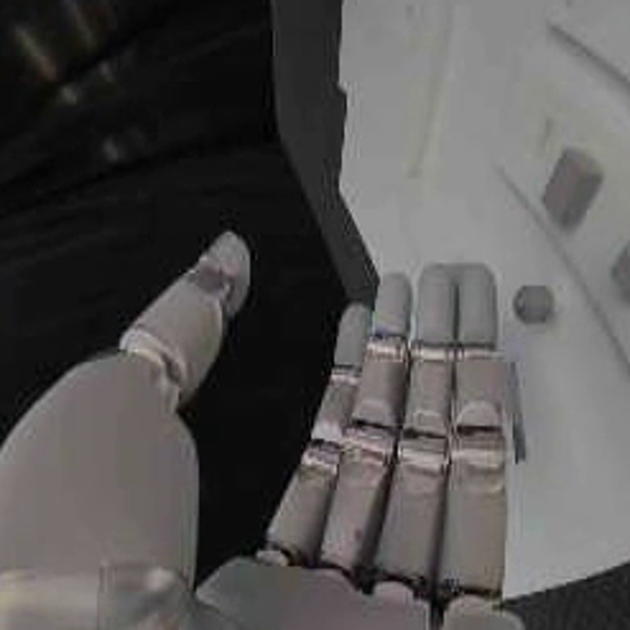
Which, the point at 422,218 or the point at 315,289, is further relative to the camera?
the point at 315,289

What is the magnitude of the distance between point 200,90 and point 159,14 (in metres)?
0.288

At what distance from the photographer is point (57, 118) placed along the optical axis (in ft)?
3.554

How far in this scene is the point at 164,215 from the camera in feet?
3.919

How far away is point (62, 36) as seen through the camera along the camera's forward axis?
36.88 inches

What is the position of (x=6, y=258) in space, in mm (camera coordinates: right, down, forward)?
(-1207, -223, 1031)

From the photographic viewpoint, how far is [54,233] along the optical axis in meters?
1.114

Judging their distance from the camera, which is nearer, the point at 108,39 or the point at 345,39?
the point at 345,39

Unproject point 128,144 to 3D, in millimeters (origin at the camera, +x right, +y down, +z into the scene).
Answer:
(-738, -590, 1252)

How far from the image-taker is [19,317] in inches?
35.58

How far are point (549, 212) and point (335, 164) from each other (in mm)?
310

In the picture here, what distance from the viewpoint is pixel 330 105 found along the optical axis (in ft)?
1.316

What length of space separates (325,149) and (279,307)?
2.076 feet

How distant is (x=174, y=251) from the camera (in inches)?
43.57

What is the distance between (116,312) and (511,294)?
1053 mm

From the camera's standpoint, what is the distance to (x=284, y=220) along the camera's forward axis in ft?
4.052

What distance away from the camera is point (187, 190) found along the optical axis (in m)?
1.276

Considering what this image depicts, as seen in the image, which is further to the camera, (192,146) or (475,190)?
(192,146)

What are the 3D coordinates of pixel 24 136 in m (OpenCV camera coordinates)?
(-1.168, -0.653, 1.066)

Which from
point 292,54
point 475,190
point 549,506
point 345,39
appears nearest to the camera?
point 549,506

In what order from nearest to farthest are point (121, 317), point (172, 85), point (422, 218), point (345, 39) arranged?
point (422, 218) < point (345, 39) < point (121, 317) < point (172, 85)

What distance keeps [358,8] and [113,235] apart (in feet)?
3.723

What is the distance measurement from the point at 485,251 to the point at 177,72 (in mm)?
1333
